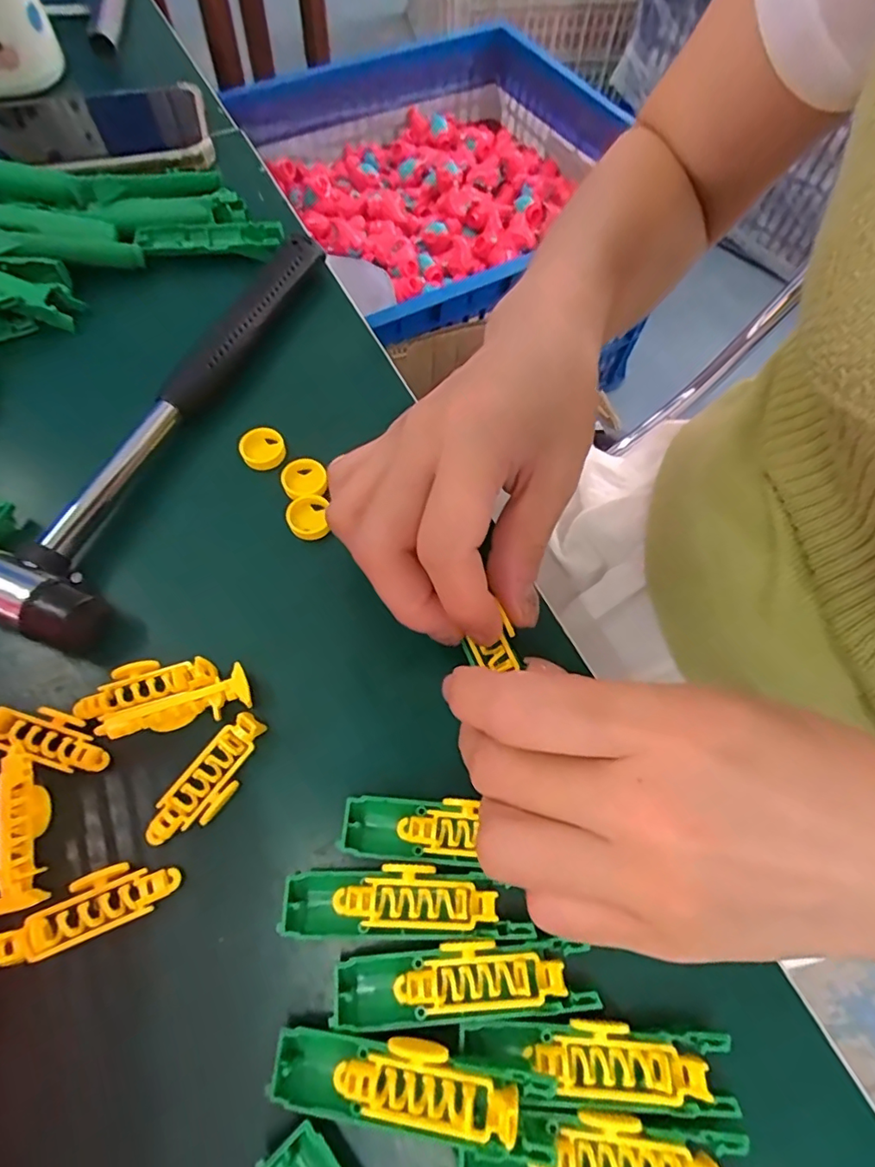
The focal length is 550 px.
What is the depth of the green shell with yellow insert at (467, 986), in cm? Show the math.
Opposite edges: (332, 1018), (596, 993)
Real size ~ 7.9 cm
Size in the image = sqrt((596 - 332)**2 + (1018 - 993)**2) = 265 px
Distance = focal length * real size / size in the image = 550 * 7.9 / 265 = 16.4 cm
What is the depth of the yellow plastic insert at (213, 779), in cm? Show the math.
Opposite edges: (261, 722), (153, 846)
Real size ~ 5.6 cm
Size in the image = sqrt((261 - 153)**2 + (846 - 722)**2) = 164 px
Distance = focal length * real size / size in the image = 550 * 5.6 / 164 = 18.8 cm
